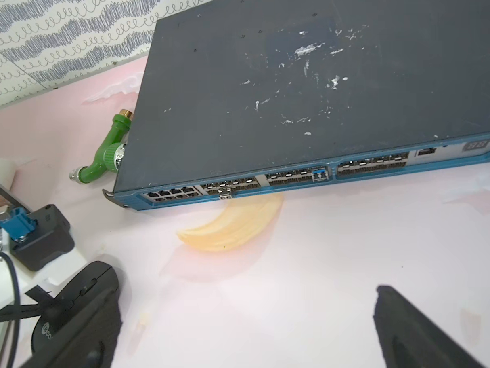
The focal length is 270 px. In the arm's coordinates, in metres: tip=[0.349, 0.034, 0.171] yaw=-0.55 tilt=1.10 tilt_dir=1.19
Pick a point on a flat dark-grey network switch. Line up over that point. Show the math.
Flat dark-grey network switch: at (365, 79)
Where the gripper would land: (307, 331)
Error right in the image ≈ 0.086 m
Error up in the image ≈ 0.192 m
Image right, in the arm's axes = (cos(yaw), sin(yaw)) = (cos(-0.55), sin(-0.55)) = (0.853, -0.523)
Image up, in the arm's axes = (-sin(yaw), cos(yaw)) = (0.523, 0.853)
Move = error right · image right + error up · image up = 0.086 · (0.853, -0.523) + 0.192 · (0.523, 0.853) = (0.174, 0.119) m
Target = tip + move = (0.349, 0.034) + (0.174, 0.119) = (0.523, 0.153) m
Length of the move = √(0.174² + 0.119²) = 0.211 m
Already lined up (within 0.02 m)? 0.211 ≥ 0.02, so no
